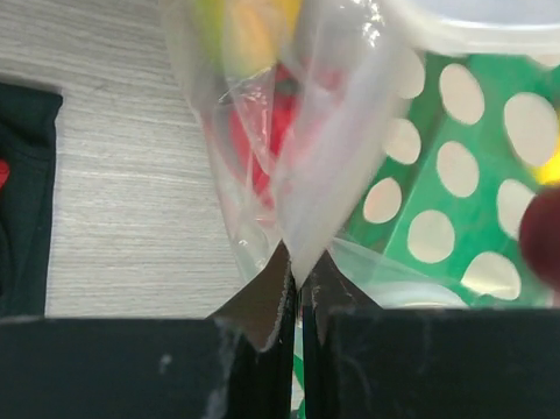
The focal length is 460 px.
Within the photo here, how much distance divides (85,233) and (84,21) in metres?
0.122

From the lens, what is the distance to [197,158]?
0.293 m

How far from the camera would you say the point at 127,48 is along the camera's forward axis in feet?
0.812

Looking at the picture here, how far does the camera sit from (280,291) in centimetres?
9.7

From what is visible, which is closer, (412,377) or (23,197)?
(412,377)

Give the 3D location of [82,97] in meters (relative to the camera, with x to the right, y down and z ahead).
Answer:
(-0.106, -0.060, 0.249)

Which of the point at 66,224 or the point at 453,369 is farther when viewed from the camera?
the point at 66,224

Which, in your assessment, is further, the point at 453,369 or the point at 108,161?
the point at 108,161

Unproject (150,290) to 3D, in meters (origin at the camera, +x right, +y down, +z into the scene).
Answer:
(-0.088, 0.055, 0.322)

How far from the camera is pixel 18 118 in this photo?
0.758 ft

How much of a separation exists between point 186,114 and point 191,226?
0.252 feet

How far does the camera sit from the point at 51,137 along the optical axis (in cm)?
24.1

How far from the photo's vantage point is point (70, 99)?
0.248m

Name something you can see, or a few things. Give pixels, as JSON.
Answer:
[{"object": "film", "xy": [323, 128]}]

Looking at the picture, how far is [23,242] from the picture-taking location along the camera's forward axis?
0.842ft

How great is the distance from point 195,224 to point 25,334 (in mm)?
281

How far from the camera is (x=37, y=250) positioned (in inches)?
10.47

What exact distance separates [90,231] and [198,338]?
10.76 inches
